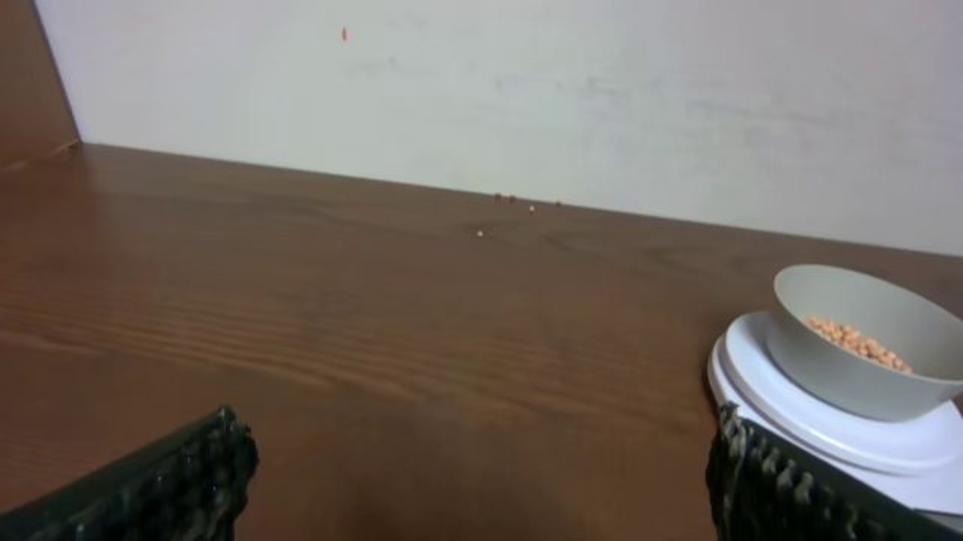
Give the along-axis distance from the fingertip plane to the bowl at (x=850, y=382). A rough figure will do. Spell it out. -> six inches
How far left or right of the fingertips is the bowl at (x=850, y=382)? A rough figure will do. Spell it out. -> eight inches right
